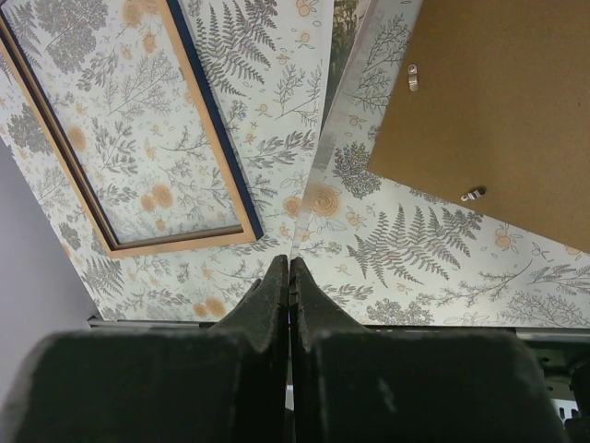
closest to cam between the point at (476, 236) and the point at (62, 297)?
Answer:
The point at (476, 236).
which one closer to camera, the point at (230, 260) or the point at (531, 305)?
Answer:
The point at (531, 305).
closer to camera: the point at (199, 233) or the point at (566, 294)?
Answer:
The point at (566, 294).
